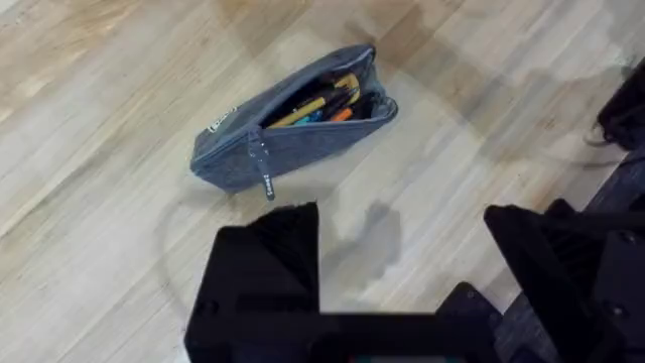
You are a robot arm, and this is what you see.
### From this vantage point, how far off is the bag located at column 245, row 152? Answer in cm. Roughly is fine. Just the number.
36

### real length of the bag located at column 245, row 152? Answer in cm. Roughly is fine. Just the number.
23

